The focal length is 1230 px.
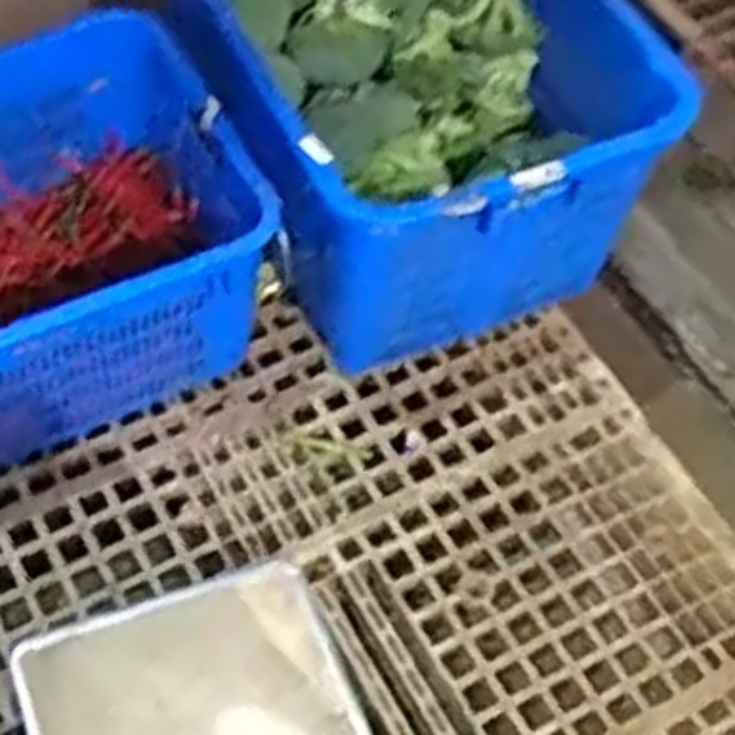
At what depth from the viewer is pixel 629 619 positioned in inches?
58.01

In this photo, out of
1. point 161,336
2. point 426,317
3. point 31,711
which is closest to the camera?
point 31,711

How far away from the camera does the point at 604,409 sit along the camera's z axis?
160.2 centimetres

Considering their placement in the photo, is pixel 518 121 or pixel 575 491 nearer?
pixel 575 491

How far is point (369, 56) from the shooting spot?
1.599 meters

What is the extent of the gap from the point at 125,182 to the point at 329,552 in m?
0.551

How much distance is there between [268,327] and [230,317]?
0.551ft

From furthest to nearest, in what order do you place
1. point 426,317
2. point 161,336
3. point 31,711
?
point 426,317 > point 161,336 > point 31,711

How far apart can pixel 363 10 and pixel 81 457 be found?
2.165 ft

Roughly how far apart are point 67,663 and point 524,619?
53.3 centimetres

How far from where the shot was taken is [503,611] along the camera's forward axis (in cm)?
145.9

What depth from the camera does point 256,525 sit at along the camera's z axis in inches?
58.32

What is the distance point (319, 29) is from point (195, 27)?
0.633 ft

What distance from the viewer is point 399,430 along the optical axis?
1.567 meters

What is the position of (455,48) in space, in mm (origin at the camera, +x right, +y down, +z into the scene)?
(112, -413, 1633)

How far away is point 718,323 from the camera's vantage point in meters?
1.822

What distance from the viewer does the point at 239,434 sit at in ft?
5.083

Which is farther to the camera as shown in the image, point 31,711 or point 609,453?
point 609,453

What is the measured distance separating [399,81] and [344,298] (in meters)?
0.323

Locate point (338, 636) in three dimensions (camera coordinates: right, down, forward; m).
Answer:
(-0.033, 0.307, 1.389)

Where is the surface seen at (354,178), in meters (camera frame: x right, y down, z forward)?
(-0.019, -0.240, 1.585)

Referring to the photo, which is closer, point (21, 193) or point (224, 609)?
point (224, 609)

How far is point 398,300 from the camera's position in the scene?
1.521m
